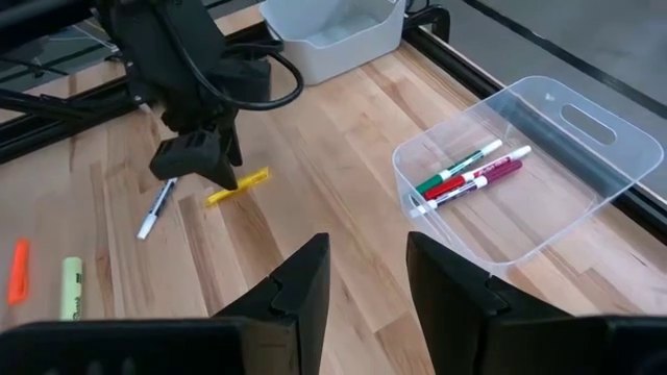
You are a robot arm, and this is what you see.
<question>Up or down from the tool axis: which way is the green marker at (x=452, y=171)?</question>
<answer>Down.</answer>
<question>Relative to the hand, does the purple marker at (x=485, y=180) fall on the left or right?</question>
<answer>Right.</answer>
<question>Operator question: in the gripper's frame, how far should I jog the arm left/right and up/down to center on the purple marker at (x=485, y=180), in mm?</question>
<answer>Right 143 millimetres / down 64 millimetres.</answer>
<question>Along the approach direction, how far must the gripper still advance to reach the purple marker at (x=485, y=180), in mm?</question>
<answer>~245 millimetres.</answer>
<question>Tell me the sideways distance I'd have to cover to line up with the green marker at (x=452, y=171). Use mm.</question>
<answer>Right 112 millimetres.</answer>
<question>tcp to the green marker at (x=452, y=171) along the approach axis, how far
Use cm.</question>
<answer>~25.9 centimetres.</answer>
